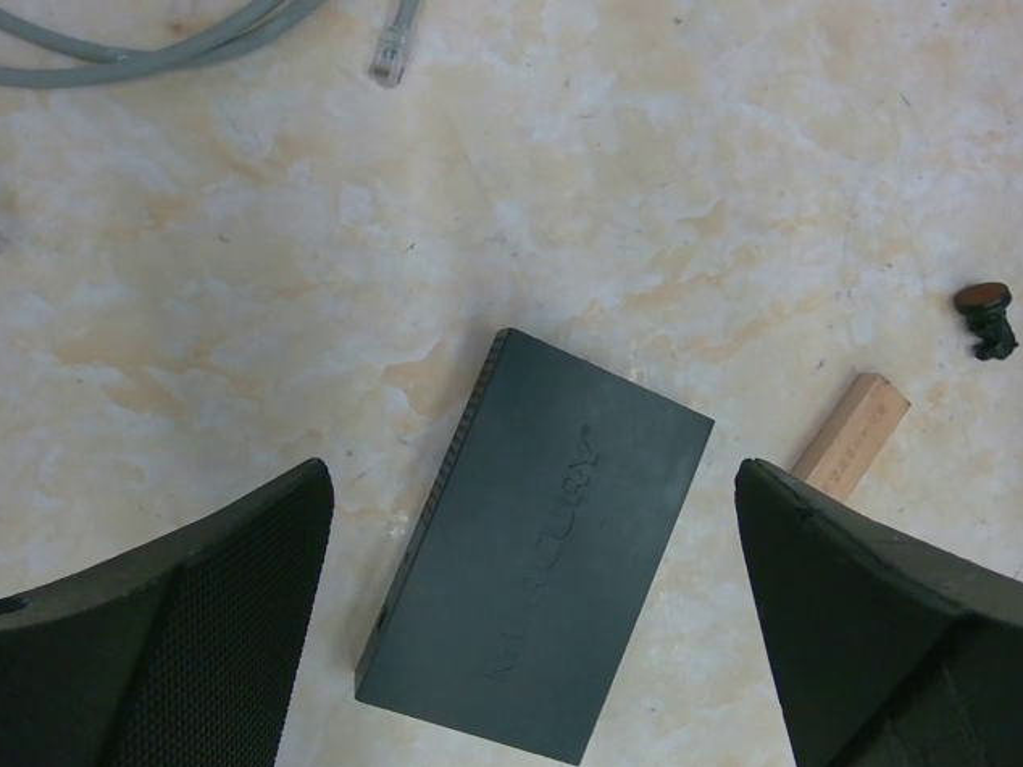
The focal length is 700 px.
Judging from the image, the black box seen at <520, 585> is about 15.7 cm long.
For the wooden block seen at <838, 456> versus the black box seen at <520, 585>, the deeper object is the wooden block.
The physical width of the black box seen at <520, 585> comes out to 10.2 cm.
